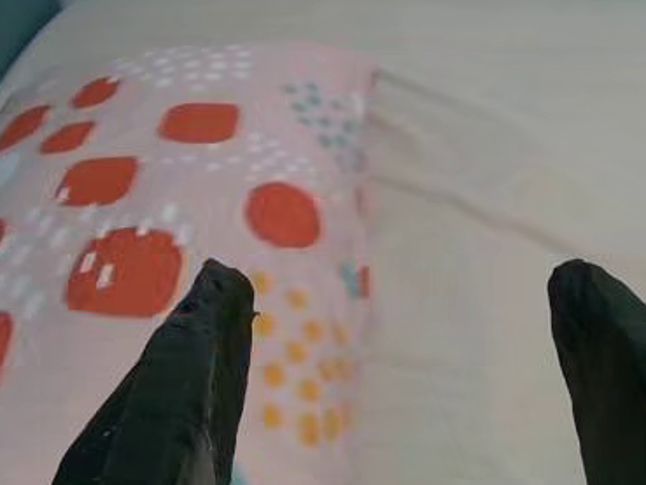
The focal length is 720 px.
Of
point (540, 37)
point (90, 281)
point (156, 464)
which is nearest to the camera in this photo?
point (156, 464)

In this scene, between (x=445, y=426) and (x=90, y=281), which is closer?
(x=90, y=281)

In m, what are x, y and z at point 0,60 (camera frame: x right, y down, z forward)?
(-0.373, -0.211, 0.829)

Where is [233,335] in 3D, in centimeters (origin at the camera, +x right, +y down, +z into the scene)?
(-1.2, 1.2, 9.5)

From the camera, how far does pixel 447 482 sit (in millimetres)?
462

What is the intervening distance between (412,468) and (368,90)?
384 millimetres

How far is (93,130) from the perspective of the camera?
0.513 m

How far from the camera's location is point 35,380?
1.136ft

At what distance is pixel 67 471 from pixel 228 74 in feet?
1.739

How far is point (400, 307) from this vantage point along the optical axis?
1.849ft

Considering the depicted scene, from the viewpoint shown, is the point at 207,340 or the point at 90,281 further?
the point at 90,281

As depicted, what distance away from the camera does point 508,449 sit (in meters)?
0.476

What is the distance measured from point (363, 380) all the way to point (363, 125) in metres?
0.242

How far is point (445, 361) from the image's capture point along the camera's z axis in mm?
526

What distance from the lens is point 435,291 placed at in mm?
575

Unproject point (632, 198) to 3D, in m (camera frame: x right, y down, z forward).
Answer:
(0.279, -0.039, 0.645)

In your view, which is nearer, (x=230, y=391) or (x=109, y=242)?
(x=230, y=391)

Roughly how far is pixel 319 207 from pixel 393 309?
12.6 cm

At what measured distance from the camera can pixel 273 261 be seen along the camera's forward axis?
421 mm

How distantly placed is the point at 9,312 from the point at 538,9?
2.446ft

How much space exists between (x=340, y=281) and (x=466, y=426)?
0.135 meters

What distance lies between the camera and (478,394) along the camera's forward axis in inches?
19.88

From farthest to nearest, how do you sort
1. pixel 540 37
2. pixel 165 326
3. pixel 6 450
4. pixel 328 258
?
pixel 540 37
pixel 328 258
pixel 6 450
pixel 165 326
